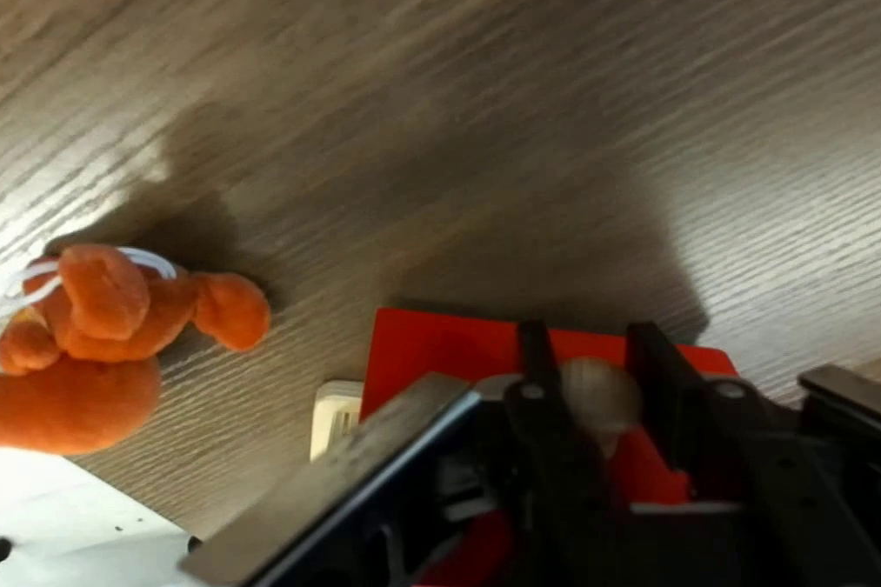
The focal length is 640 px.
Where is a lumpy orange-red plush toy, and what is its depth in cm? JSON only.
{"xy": [70, 397], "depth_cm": 17.3}
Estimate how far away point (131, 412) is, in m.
0.186
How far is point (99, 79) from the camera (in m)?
0.158
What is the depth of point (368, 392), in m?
0.170
